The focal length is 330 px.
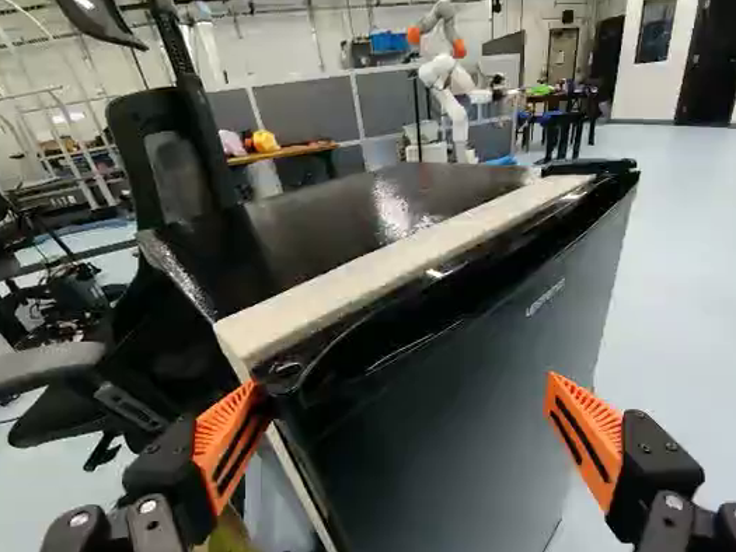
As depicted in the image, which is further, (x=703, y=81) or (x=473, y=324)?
(x=703, y=81)

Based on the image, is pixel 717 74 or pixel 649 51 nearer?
pixel 717 74

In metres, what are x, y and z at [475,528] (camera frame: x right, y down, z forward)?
(0.116, 0.275, 0.322)

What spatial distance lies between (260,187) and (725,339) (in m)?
3.27

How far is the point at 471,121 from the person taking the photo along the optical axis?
336.4cm

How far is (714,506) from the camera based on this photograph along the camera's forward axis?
24.62 inches

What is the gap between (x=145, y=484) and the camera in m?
0.11

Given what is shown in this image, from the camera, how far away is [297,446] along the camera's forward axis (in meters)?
0.16

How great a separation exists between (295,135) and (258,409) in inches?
122.21

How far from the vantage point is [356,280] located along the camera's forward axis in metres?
0.21

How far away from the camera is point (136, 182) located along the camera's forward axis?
55.7 cm

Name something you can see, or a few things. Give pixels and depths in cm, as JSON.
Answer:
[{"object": "upright black fridge", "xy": [439, 439], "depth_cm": 22.6}]

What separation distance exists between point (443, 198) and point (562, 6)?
8791 millimetres

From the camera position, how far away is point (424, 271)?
216 millimetres

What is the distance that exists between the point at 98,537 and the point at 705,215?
3214 millimetres

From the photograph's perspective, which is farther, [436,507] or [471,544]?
[471,544]

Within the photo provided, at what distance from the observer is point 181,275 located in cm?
28.3

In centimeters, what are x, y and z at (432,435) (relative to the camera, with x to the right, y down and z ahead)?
(4.5, 11.1, 21.9)
